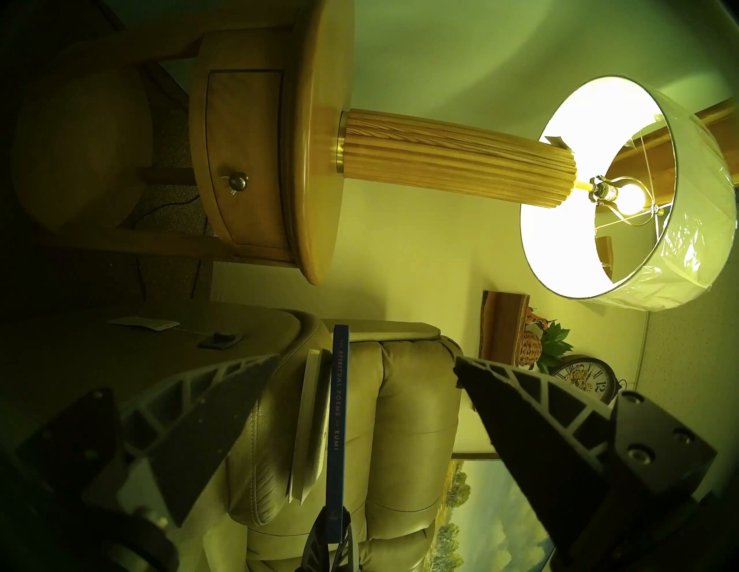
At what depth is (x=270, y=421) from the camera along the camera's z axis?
274 millimetres

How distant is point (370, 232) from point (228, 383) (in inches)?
49.59

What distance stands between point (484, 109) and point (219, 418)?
106.2 centimetres

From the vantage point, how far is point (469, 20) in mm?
504

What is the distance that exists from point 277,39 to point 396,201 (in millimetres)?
1122

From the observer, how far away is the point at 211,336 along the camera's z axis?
48.7 centimetres

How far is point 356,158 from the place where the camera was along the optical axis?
45.6 cm

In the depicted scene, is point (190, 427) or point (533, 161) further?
point (533, 161)

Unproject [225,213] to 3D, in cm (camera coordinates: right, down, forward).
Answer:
(-16.5, -8.3, 31.5)

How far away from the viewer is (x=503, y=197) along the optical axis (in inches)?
19.72

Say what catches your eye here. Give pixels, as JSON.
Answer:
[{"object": "white book", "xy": [309, 419]}]

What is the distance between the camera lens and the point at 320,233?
383mm

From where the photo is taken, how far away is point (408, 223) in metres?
1.323

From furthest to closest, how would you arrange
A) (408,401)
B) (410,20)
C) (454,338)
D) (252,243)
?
(454,338) > (408,401) > (410,20) > (252,243)

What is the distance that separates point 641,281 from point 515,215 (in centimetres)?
107.4

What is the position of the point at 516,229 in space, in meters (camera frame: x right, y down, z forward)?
(0.747, -0.274, 1.352)

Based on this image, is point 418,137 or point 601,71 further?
point 601,71

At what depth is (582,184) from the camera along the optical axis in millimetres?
503
